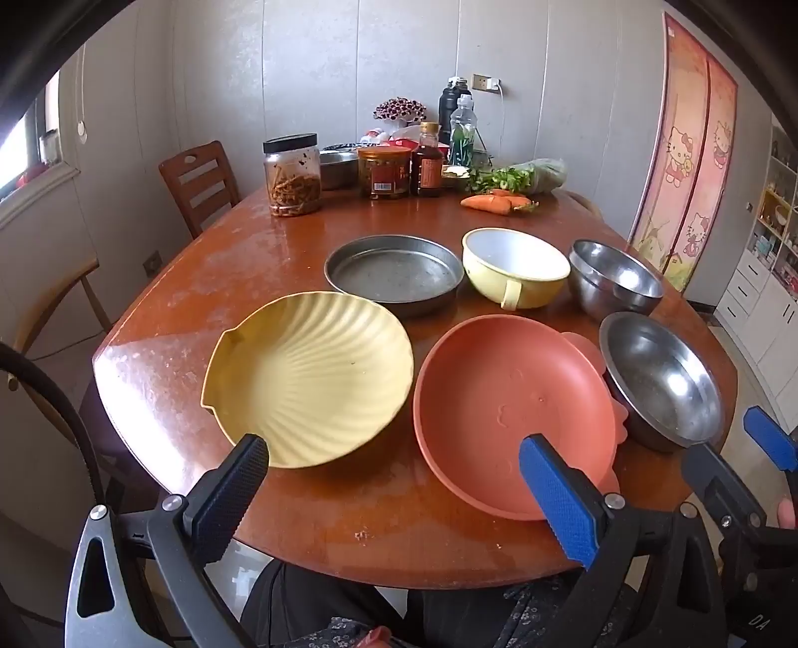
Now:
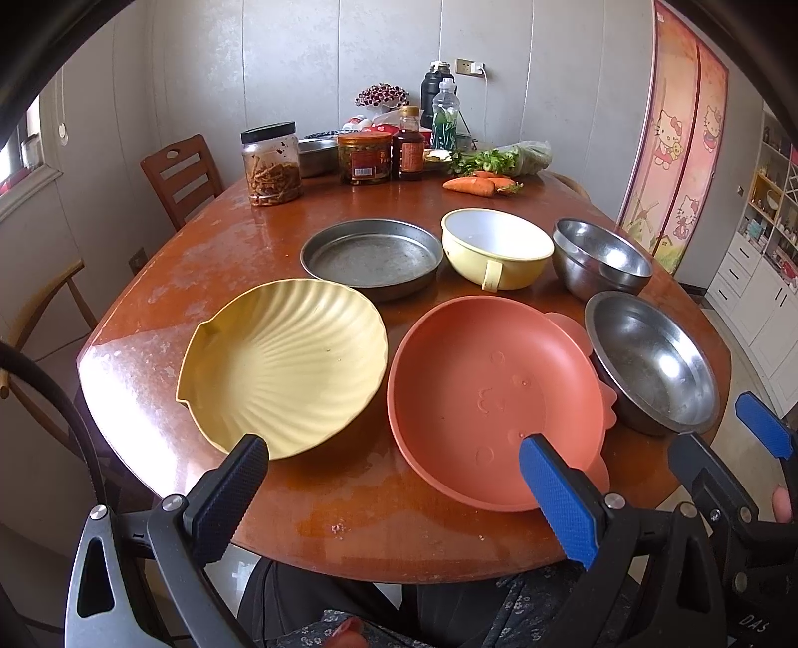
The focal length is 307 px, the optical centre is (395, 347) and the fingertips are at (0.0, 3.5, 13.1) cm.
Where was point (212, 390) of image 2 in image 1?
[237, 397]
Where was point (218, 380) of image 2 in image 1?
[243, 388]
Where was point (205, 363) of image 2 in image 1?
[230, 370]
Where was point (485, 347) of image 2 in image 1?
[504, 364]
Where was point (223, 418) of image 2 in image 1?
[248, 425]
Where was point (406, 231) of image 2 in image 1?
[426, 248]
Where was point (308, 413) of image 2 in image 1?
[335, 424]
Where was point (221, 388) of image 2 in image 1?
[247, 396]
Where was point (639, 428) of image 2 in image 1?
[649, 444]
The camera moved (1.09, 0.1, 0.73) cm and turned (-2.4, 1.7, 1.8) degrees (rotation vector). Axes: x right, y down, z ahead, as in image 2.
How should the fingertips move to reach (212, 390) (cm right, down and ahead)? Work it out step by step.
Same point in image 1: (237, 397)
Lens distortion: too large to triangulate
Depth ≈ 18.0 cm
Right of the camera ≈ -12.4 cm
Down from the camera ≈ 2.9 cm
From the fingertips = (right, down, depth) - fingertips = (-12.4, 2.9, 18.0) - (0.0, 3.5, 13.1) = (-12.4, -0.6, 4.9) cm
If I closed now, would that point be between the fingertips? no
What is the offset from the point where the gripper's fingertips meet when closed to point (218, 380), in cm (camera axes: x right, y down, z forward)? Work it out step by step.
Same point in image 1: (243, 388)
Lens distortion: too large to triangulate
Depth ≈ 18.9 cm
Right of the camera ≈ -12.4 cm
Down from the camera ≈ 2.3 cm
From the fingertips = (right, down, depth) - fingertips = (-12.4, 2.3, 18.9) - (0.0, 3.5, 13.1) = (-12.4, -1.2, 5.8) cm
If I closed now, would that point be between the fingertips? no
